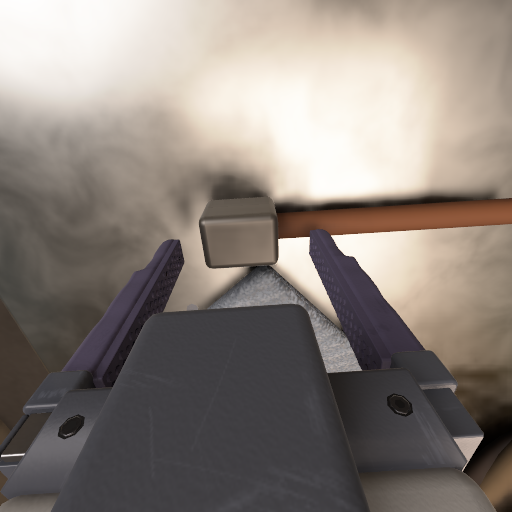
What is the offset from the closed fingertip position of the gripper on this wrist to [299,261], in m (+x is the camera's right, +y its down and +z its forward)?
(0.042, 0.011, 0.047)

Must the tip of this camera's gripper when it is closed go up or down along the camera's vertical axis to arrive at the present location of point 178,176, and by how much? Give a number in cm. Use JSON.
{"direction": "up", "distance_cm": 4.9}

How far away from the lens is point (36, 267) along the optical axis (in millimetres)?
212

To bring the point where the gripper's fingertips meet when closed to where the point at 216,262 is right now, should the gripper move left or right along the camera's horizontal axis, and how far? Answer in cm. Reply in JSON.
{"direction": "left", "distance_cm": 1.8}

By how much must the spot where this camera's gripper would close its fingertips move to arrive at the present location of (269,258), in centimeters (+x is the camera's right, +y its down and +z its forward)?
(1.5, 0.8, -0.3)

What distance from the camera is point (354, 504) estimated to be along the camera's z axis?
0.024 m

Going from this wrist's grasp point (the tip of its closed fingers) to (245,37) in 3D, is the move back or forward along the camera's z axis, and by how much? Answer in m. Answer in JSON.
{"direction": "back", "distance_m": 0.022}

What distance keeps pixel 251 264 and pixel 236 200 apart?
4.7 centimetres

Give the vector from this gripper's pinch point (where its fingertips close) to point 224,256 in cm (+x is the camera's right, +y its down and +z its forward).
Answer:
(-1.3, 0.6, -0.4)

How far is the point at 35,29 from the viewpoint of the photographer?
0.143m

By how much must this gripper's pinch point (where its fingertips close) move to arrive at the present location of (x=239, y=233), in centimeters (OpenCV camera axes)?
(-0.3, -0.7, -1.1)

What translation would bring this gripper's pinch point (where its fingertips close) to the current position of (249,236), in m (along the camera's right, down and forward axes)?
(0.003, -0.006, -0.010)

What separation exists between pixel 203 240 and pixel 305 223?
67 millimetres

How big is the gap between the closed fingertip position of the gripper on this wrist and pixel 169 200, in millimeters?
68

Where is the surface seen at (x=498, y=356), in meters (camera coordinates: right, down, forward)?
(0.254, 0.105, 0.275)

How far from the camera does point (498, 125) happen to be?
171mm

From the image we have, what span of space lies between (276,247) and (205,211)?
0.050 m

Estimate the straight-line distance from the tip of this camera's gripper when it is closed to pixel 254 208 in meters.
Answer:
0.025

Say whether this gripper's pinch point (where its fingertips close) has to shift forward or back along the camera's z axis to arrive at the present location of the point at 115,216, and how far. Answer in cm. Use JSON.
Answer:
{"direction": "forward", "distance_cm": 2.5}

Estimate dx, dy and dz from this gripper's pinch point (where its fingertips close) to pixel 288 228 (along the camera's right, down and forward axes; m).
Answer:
(0.028, -0.012, 0.006)
